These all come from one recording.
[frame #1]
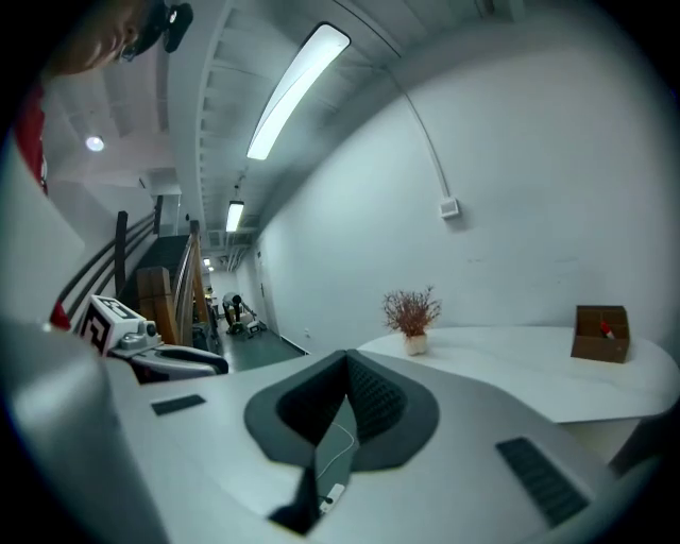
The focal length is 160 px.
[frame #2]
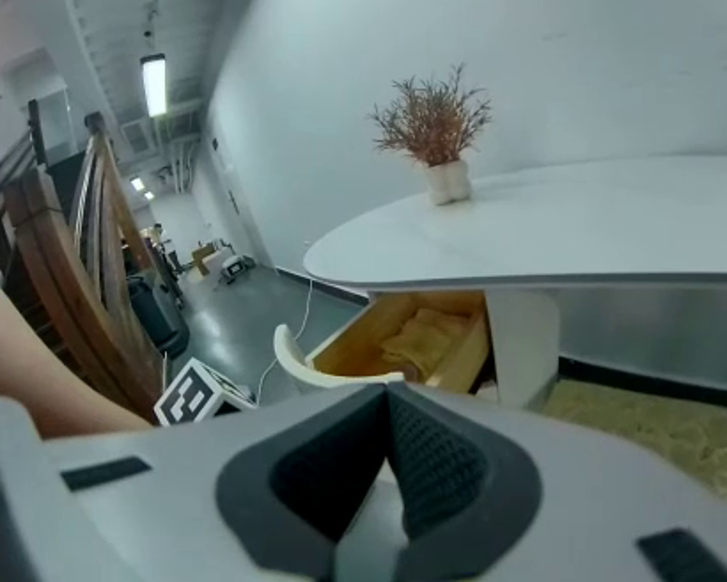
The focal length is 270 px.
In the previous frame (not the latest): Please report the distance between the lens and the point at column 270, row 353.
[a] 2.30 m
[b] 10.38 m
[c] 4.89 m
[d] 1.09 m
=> [a] 2.30 m
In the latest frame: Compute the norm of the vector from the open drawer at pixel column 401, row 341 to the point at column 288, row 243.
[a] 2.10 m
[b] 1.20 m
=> [a] 2.10 m
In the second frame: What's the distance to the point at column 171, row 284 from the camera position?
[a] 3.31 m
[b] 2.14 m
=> [a] 3.31 m
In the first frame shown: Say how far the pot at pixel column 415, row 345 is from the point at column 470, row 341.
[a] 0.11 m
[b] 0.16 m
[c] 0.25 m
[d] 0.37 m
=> [c] 0.25 m
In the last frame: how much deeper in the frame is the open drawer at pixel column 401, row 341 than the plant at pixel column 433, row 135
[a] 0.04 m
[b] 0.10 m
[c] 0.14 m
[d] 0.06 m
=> [b] 0.10 m
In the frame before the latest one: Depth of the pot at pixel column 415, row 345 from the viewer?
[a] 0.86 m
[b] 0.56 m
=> [b] 0.56 m
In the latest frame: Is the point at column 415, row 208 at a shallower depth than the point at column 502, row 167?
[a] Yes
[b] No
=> [a] Yes
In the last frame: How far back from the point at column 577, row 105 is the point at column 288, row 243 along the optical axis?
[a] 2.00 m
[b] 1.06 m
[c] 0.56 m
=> [a] 2.00 m
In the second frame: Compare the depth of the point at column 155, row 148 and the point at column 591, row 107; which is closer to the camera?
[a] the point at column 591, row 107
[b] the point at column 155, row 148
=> [a] the point at column 591, row 107
